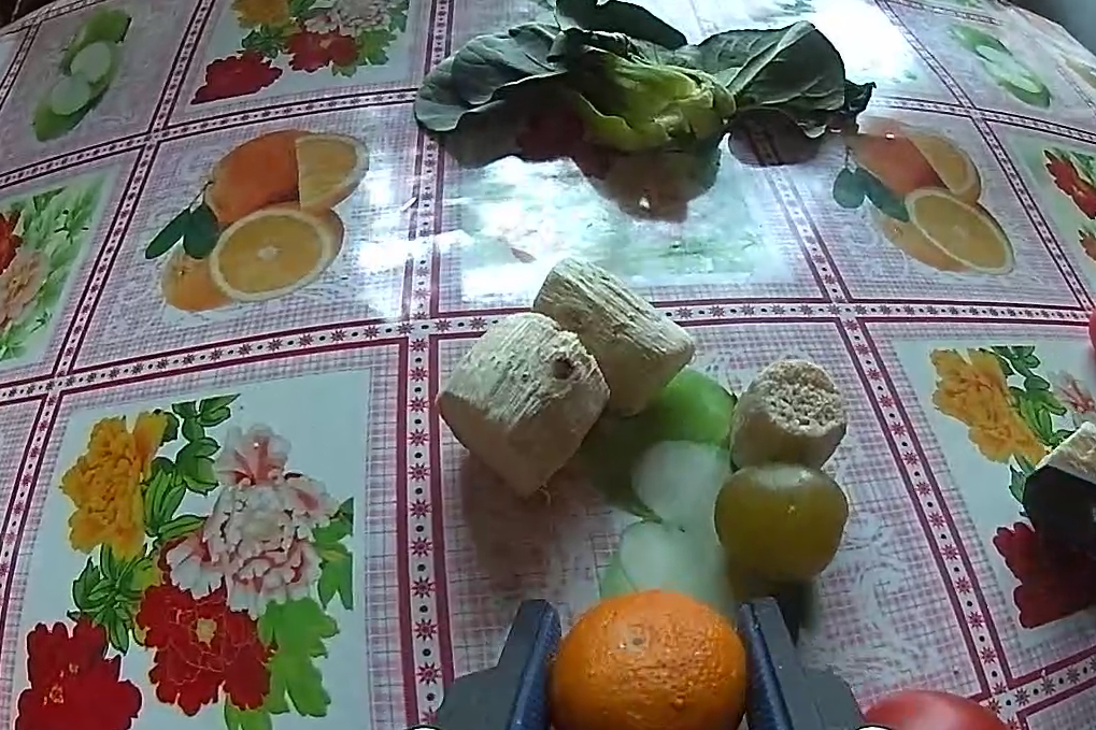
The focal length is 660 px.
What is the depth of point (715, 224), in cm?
20.7
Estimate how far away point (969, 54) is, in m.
0.301
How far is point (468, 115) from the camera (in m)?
0.218
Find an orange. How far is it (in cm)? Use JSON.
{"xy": [645, 695], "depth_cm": 9.7}
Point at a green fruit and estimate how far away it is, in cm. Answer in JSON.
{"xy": [777, 515], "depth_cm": 12.9}
